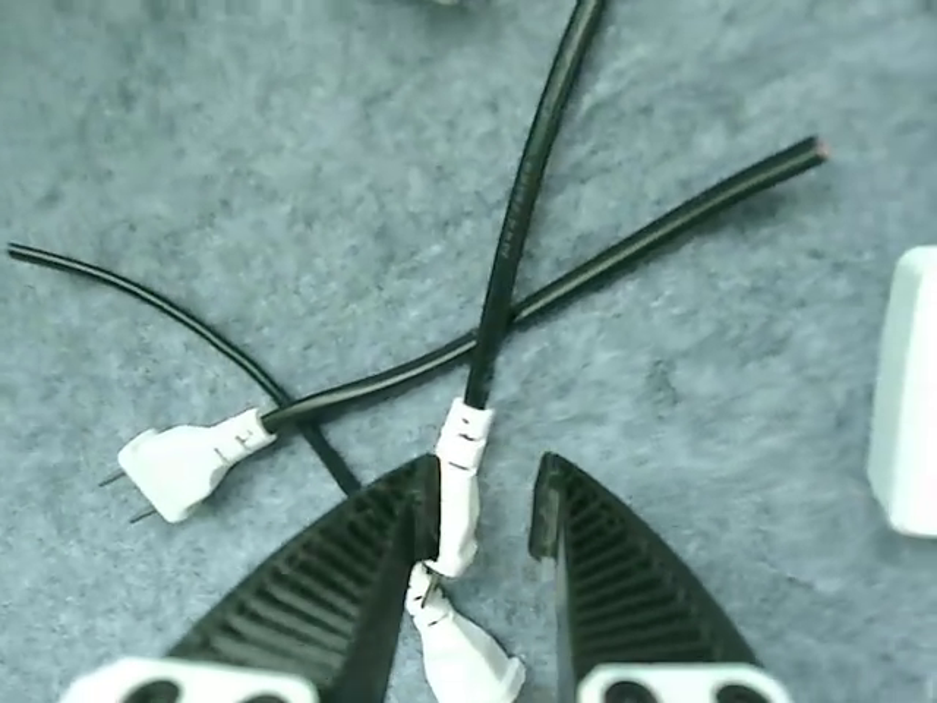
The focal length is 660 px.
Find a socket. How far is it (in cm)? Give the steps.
Position in the image: (909, 396)
Edge pixels: (901, 255), (901, 533)
Apparent span = 533 - 255 = 278 px
Real span ≈ 4.8 cm
Distance from the camera = focal length × real span / apparent span = 660 × 4.8 / 278 = 11.4 cm
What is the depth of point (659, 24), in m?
0.117
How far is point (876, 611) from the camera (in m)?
0.137
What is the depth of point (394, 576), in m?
0.102
